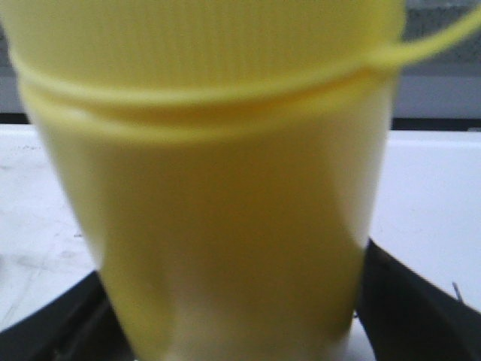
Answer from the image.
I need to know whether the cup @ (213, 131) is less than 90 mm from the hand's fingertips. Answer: Yep.
